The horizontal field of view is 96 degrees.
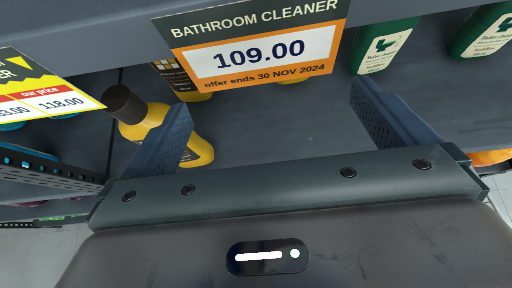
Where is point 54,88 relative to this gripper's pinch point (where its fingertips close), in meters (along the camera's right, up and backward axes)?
(-0.148, 0.010, -0.001)

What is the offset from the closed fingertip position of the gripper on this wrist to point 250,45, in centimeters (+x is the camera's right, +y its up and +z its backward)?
(-1.1, 3.0, 2.2)

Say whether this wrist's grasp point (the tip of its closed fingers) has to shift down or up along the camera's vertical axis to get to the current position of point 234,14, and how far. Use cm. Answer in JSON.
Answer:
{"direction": "up", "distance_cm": 3.7}

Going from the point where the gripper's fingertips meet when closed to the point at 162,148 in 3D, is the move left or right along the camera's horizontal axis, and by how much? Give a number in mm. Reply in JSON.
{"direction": "left", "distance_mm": 57}

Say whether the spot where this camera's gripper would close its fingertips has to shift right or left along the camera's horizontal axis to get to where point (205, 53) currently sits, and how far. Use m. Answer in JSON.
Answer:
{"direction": "left", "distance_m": 0.038}

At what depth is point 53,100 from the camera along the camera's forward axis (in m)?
0.17

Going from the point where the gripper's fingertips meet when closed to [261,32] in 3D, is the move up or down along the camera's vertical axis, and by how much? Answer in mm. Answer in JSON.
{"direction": "up", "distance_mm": 34}

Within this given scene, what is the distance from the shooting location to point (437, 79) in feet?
1.57

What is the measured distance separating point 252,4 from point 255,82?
65mm

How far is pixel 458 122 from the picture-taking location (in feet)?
1.46

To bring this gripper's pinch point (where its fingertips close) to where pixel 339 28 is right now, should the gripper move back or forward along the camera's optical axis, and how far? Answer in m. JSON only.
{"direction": "back", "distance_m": 0.029}

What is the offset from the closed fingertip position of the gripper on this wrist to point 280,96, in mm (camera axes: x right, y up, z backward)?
(47, 77, -357)

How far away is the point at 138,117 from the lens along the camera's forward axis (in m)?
0.29

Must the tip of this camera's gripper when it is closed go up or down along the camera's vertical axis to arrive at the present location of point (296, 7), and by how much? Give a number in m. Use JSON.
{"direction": "up", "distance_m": 0.040}

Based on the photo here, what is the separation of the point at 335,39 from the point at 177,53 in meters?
0.10

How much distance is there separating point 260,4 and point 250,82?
0.07 meters

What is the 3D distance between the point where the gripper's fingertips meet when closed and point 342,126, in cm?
35.7

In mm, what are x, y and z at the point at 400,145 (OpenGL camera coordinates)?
(60, -1, -97)

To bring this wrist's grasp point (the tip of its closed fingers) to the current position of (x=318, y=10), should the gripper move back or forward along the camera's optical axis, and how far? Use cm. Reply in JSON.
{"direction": "back", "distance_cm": 4.2}

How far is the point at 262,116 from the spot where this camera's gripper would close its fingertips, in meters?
0.35
